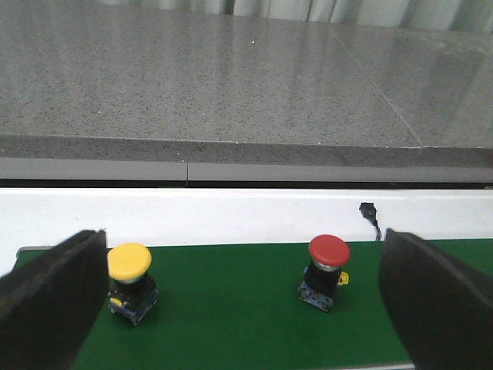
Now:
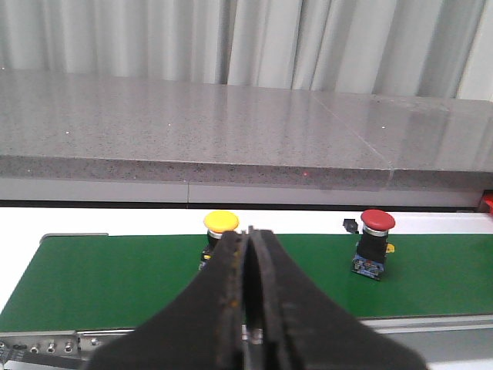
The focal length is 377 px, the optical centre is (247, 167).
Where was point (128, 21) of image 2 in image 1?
out of view
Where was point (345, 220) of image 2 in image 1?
[362, 205]
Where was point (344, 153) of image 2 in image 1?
[367, 124]
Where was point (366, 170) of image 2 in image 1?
[392, 149]
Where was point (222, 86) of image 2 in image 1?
[227, 18]
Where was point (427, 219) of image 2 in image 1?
[454, 200]
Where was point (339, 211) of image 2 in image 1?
[356, 190]
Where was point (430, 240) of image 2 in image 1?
[461, 250]
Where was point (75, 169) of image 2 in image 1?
[56, 149]
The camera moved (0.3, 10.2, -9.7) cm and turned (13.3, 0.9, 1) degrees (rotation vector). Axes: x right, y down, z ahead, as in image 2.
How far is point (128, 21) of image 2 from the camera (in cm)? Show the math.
In image 1: out of view, so can't triangulate
Depth by eye ≈ 110.8 cm
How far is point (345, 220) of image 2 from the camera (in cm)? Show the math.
In image 1: (362, 205)
Lens distortion: small
Without the rotation = (362, 205) rotated by (-13.3, -0.9, -1) degrees = (363, 295)
Shift in y = 295 - 220 = 75 px
Pixels from centre = 295 - 167 = 128 px
Depth = (focal length × move down - pixels from centre × move ahead) / shift = (377 × 10.2 - 128 × (-9.7)) / 75 = (3845.4 - (-1241.6)) / 75 = 5087 / 75 = 67.8 cm
